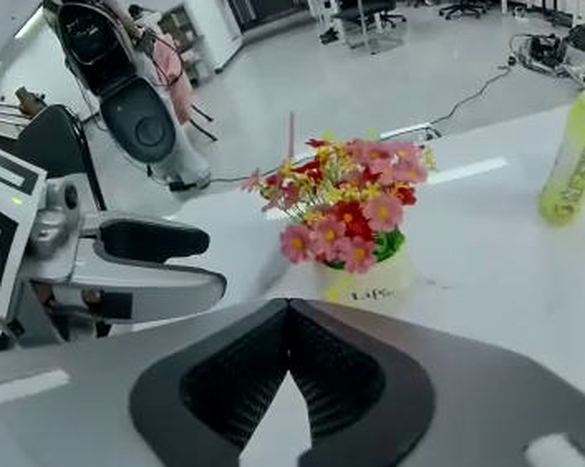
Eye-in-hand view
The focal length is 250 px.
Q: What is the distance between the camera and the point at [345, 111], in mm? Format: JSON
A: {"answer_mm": 1426}
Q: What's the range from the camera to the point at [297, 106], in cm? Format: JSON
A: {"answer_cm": 169.7}
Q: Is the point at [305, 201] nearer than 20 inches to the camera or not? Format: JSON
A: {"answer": true}
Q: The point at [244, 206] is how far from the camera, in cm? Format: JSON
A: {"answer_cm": 49.8}
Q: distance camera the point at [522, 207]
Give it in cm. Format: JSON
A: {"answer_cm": 29.4}
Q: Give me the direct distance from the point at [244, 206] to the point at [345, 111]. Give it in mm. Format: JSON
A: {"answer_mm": 1241}
